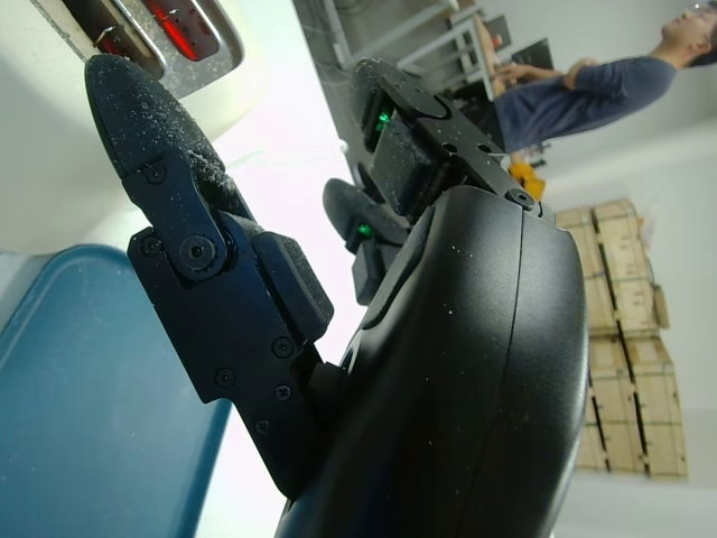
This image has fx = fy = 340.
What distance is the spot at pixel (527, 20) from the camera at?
286 centimeters.

